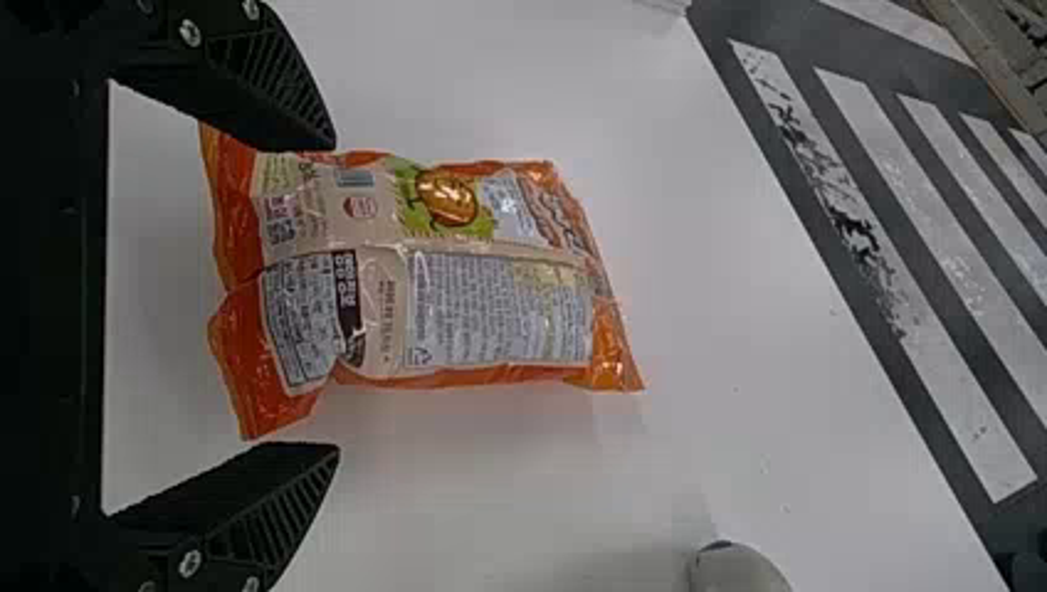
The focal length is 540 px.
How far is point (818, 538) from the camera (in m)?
0.373
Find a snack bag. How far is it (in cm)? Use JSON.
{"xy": [433, 284], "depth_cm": 25.3}
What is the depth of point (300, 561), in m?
0.228
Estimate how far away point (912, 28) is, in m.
4.593
